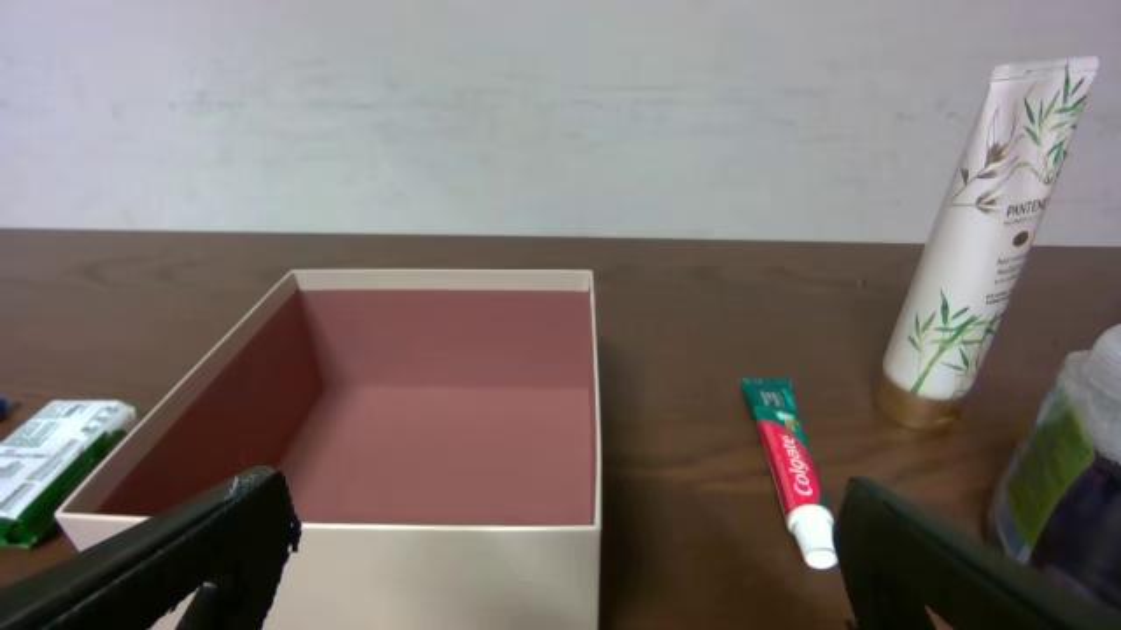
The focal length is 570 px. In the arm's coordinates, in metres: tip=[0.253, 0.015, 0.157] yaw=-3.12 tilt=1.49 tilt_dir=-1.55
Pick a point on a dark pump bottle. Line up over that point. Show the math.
Dark pump bottle: pixel (1060, 464)
Going straight down, the gripper lands: below the image
Gap right in the image ≈ 0.203 m
Gap up in the image ≈ 0.108 m
Image right, in the arm's axes = (cos(yaw), sin(yaw)) = (cos(-3.12), sin(-3.12)) = (-1.000, -0.022)
Image up, in the arm's axes = (-sin(yaw), cos(yaw)) = (0.022, -1.000)
Move = gap right × image right + gap up × image up = 0.203 × (-1.000, -0.022) + 0.108 × (0.022, -1.000) = (-0.201, -0.112) m
Target = tip + move = (0.253, 0.015) + (-0.201, -0.112) = (0.052, -0.097) m
Distance to move = √((-0.201)² + (-0.112)²) = 0.230 m
Already lined up (within 0.02 m)? 0.230 ≥ 0.02, so no
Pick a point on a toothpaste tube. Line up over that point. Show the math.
Toothpaste tube: pixel (787, 471)
Going straight down, the gripper lands: below the image
Gap right in the image ≈ 0.114 m
Gap up in the image ≈ 0.158 m
Image right, in the arm's axes = (cos(yaw), sin(yaw)) = (cos(-3.12), sin(-3.12)) = (-1.000, -0.022)
Image up, in the arm's axes = (-sin(yaw), cos(yaw)) = (0.022, -1.000)
Move = gap right × image right + gap up × image up = 0.114 × (-1.000, -0.022) + 0.158 × (0.022, -1.000) = (-0.111, -0.161) m
Target = tip + move = (0.253, 0.015) + (-0.111, -0.161) = (0.142, -0.146) m
Distance to move = √((-0.111)² + (-0.161)²) = 0.196 m
Already lined up (within 0.02 m)? 0.196 ≥ 0.02, so no
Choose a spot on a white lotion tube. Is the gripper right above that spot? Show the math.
White lotion tube: pixel (972, 228)
Going straight down, the gripper lands: below the image
Gap right in the image ≈ 0.213 m
Gap up in the image ≈ 0.207 m
Image right, in the arm's axes = (cos(yaw), sin(yaw)) = (cos(-3.12), sin(-3.12)) = (-1.000, -0.022)
Image up, in the arm's axes = (-sin(yaw), cos(yaw)) = (0.022, -1.000)
Move = gap right × image right + gap up × image up = 0.213 × (-1.000, -0.022) + 0.207 × (0.022, -1.000) = (-0.208, -0.212) m
Target = tip + move = (0.253, 0.015) + (-0.208, -0.212) = (0.045, -0.197) m
Distance to move = √((-0.208)² + (-0.212)²) = 0.297 m
Lined up (within 0.02 m)? 0.297 ≥ 0.02, so no
